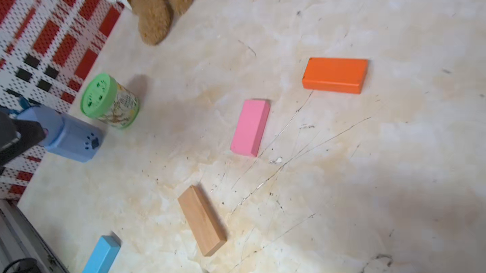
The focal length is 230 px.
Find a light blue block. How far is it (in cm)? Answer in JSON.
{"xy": [105, 251], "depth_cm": 29.4}
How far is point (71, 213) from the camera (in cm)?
36.9
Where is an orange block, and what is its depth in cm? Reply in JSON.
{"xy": [330, 74], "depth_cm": 23.4}
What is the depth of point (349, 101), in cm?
23.3
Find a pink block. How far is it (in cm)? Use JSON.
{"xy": [245, 146], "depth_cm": 25.6}
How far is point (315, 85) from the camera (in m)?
0.24
